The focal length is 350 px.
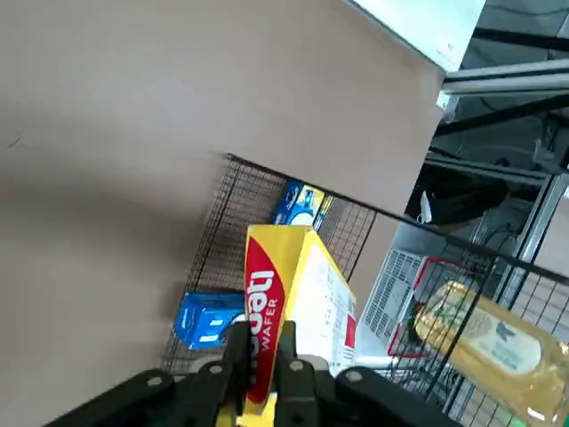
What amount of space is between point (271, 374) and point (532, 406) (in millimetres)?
212

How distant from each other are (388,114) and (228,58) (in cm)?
32.6

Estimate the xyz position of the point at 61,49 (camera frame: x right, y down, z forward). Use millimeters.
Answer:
(-272, -201, 414)

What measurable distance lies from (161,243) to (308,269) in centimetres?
40.4

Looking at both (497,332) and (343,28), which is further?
(343,28)

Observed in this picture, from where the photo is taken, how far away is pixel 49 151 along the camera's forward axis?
0.436 metres

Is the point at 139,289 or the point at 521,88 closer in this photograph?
the point at 139,289

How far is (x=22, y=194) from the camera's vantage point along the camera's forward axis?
436 millimetres

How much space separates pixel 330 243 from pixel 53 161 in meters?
0.477

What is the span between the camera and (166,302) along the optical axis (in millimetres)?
564

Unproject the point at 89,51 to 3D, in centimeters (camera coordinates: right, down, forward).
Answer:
(-24.5, -20.5, 42.6)

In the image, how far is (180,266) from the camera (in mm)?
558

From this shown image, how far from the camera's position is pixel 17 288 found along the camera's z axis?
1.515 ft

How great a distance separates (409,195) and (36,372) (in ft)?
2.414

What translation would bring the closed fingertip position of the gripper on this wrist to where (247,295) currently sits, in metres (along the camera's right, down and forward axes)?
(-0.009, -0.017, 0.004)

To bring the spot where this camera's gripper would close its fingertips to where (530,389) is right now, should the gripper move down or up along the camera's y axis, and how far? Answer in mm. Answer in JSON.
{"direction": "down", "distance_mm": 65}

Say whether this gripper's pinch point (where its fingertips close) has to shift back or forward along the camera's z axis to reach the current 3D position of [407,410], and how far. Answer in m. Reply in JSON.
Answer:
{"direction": "back", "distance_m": 0.068}

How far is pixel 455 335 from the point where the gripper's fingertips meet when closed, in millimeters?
180

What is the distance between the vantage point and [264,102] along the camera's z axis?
546 mm

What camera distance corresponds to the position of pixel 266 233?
0.614ft

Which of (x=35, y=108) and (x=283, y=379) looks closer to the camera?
(x=283, y=379)

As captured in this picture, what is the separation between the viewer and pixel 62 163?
1.463 ft

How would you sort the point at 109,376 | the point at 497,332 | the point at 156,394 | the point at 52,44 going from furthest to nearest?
1. the point at 109,376
2. the point at 52,44
3. the point at 497,332
4. the point at 156,394

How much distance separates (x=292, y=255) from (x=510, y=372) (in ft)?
0.645

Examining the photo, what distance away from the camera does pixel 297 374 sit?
10.4cm

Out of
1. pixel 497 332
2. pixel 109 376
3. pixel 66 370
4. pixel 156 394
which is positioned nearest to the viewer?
pixel 156 394

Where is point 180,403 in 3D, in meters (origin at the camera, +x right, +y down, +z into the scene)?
(-0.026, 0.047, 0.086)
